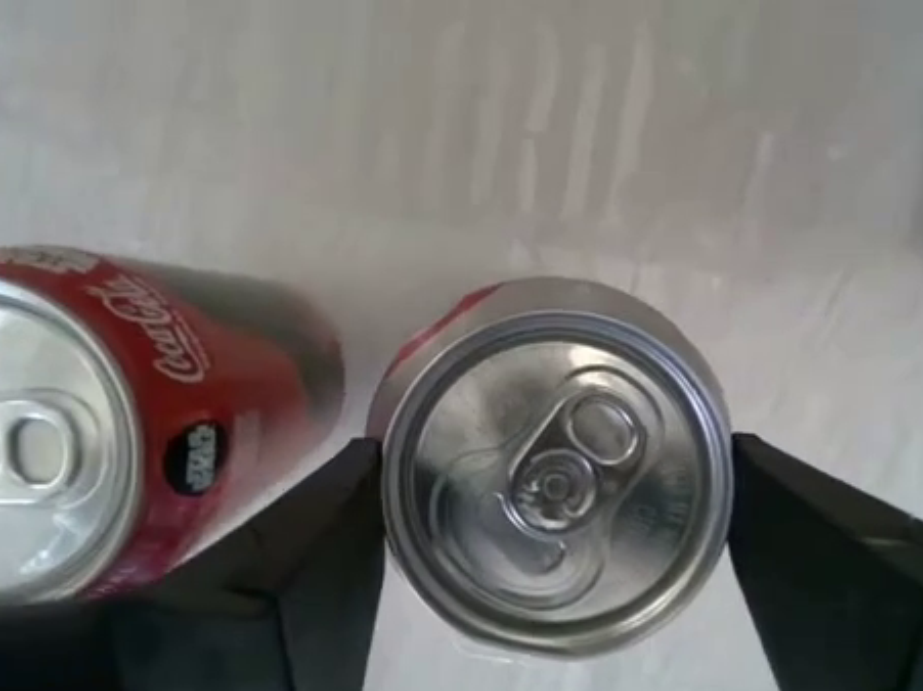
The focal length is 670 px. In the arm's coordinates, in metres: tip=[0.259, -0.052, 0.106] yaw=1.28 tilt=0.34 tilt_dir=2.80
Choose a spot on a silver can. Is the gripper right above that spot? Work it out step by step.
Silver can: pixel (549, 418)
Spot straight below the gripper: (556, 477)
Error right in the picture ≈ -0.002 m
Error up in the picture ≈ 0.011 m
Picture right, in the arm's axes = (cos(yaw), sin(yaw)) = (cos(1.28), sin(1.28)) = (0.287, 0.958)
Picture up, in the arm's axes = (-sin(yaw), cos(yaw)) = (-0.958, 0.287)
Move = error right × picture right + error up × picture up = -0.002 × (0.287, 0.958) + 0.011 × (-0.958, 0.287) = (-0.011, 0.001) m
Goal = tip + move = (0.259, -0.052) + (-0.011, 0.001) = (0.248, -0.051) m
Distance to move = √((-0.011)² + 0.001²) = 0.011 m
Lined up (within 0.02 m)? 0.011 < 0.02, so yes
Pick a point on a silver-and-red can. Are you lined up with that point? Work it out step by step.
Silver-and-red can: pixel (91, 395)
Spot straight below the gripper: (556, 477)
Error right in the picture ≈ -0.069 m
Error up in the picture ≈ 0.014 m
Picture right, in the arm's axes = (cos(yaw), sin(yaw)) = (cos(1.28), sin(1.28)) = (0.287, 0.958)
Picture up, in the arm's axes = (-sin(yaw), cos(yaw)) = (-0.958, 0.287)
Move = error right × picture right + error up × picture up = -0.069 × (0.287, 0.958) + 0.014 × (-0.958, 0.287) = (-0.033, -0.062) m
Goal = tip + move = (0.259, -0.052) + (-0.033, -0.062) = (0.226, -0.114) m
Distance to move = √((-0.033)² + (-0.062)²) = 0.070 m
Lined up (within 0.02 m)? 0.070 ≥ 0.02, so no
